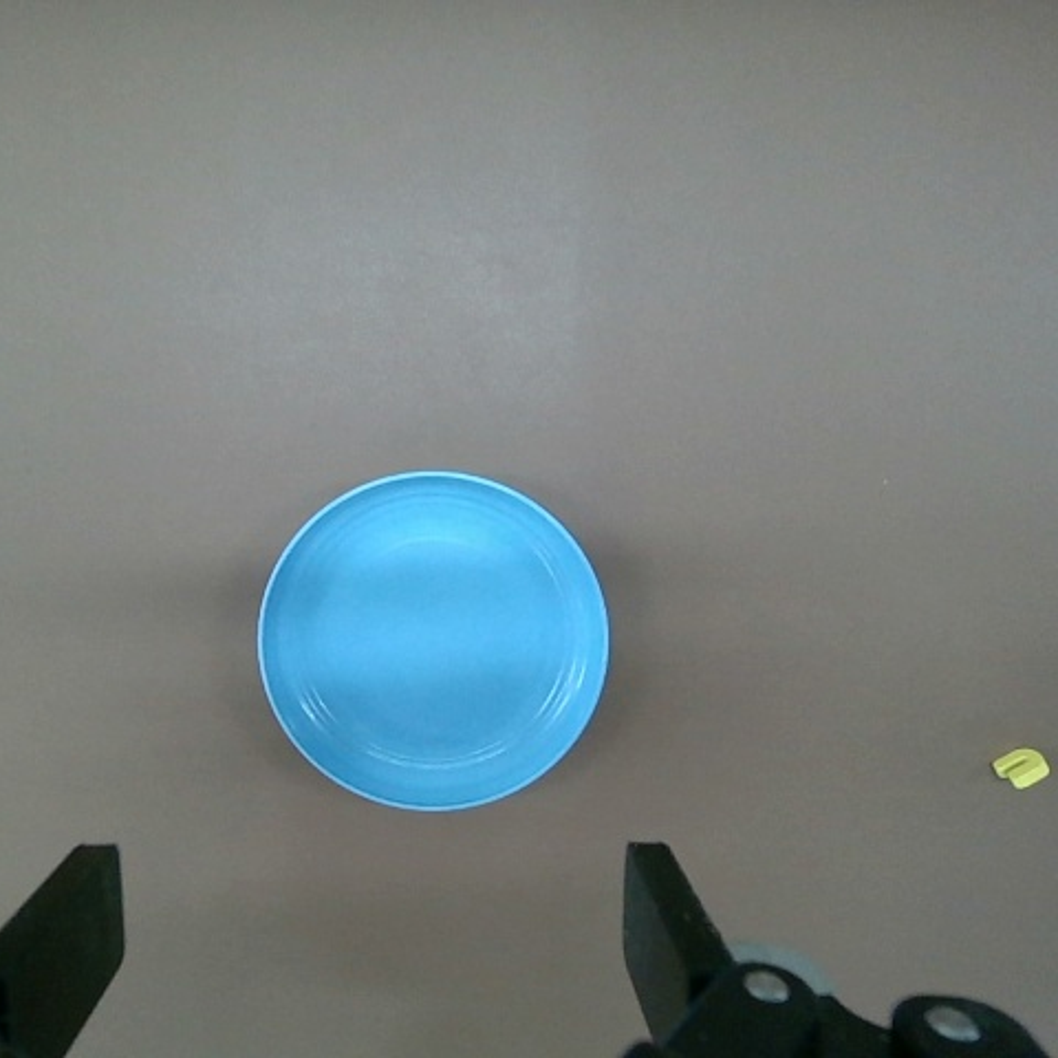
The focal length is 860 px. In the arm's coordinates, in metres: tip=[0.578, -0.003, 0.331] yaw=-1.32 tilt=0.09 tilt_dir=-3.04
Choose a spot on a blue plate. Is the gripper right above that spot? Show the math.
Blue plate: at (435, 627)
Where the gripper would land: (420, 542)
Gap right in the image: about 0.008 m
Gap up in the image: about -0.050 m
Image right, in the arm's axes = (cos(yaw), sin(yaw)) = (cos(-1.32), sin(-1.32)) = (0.248, -0.969)
Image up, in the arm's axes = (-sin(yaw), cos(yaw)) = (0.969, 0.248)
Move = gap right * image right + gap up * image up = 0.008 * (0.248, -0.969) + (-0.050) * (0.969, 0.248) = (-0.046, -0.020) m
New position = tip + move = (0.578, -0.003) + (-0.046, -0.020) = (0.532, -0.023) m
Distance to move = sqrt((-0.046)^2 + (-0.020)^2) = 0.050 m
Lined up (within 0.02 m)? 0.050 >= 0.02, so no
